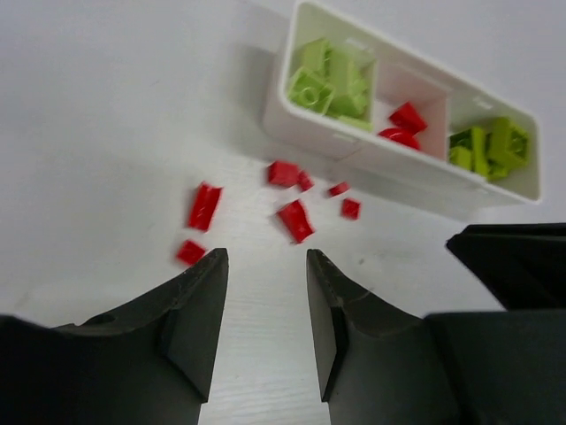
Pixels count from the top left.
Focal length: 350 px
Operator: Is the green block @ (509, 142) left or right of the robot hand?
Robot: For the green block @ (509, 142), it's right.
Operator: The gripper needs to line up with the red two-stud brick @ (191, 251); what side-to-side move does that take?
Robot: Just about 59 millimetres left.
Operator: remaining end effector advance to the green block @ (509, 142)?
Robot: Around 188 millimetres to go.
Operator: Is the gripper going to be short of the red two-stud brick @ (191, 251) even after moving 100 millimetres in the direction it points? Reply YES or NO.
Robot: NO
